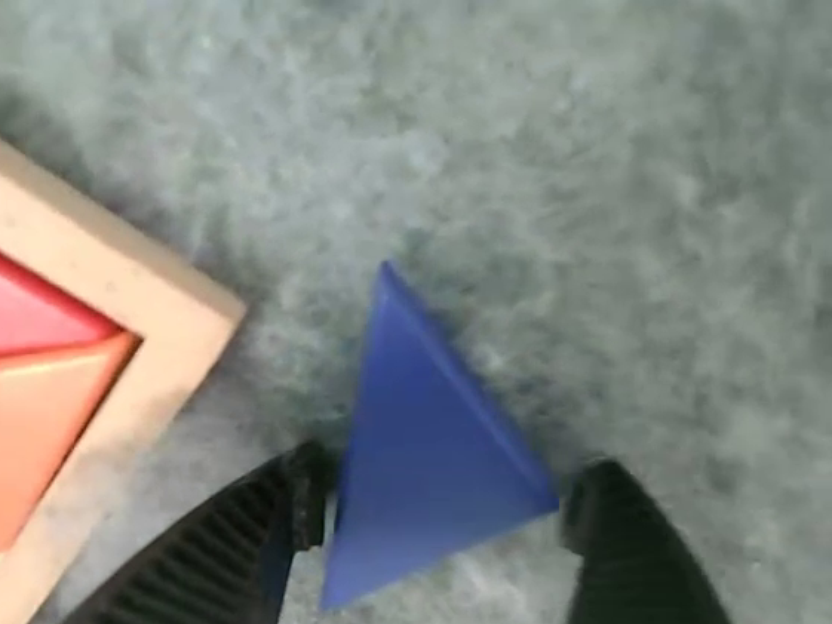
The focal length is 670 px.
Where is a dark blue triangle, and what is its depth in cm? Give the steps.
Position in the image: (417, 430)
Endpoints: (351, 435), (552, 473)
Size in the image = √((552 - 351)² + (473 - 435)²) = 205 px
True size ≈ 3.4 cm
Distance from the camera = focal length · true size / size in the image = 670 · 3.4 / 205 = 11.1 cm
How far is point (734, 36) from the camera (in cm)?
8.1
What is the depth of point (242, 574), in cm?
9.2
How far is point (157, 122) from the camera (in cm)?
8.7
